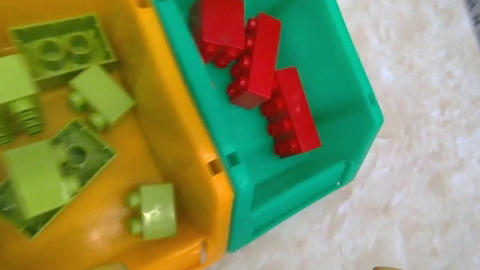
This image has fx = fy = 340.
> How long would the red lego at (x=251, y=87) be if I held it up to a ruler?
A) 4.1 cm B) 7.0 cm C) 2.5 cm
B
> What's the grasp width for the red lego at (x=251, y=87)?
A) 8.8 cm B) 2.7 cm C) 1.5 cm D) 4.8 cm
B
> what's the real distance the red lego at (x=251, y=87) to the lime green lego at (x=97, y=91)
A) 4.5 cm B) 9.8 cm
B
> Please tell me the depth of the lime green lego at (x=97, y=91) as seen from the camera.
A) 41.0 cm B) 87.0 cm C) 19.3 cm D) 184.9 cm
C
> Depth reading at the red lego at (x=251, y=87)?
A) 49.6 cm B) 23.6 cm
B
